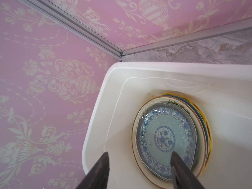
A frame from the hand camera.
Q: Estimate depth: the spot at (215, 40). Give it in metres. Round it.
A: Somewhere near 0.27 metres.
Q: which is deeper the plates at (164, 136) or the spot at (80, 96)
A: The farther one is the spot at (80, 96).
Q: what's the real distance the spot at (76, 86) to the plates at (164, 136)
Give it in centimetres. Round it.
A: I'd say 44 centimetres.
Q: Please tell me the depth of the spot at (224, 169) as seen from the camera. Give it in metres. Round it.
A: It's roughly 0.20 metres from the lens.
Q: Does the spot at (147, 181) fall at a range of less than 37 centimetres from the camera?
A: Yes
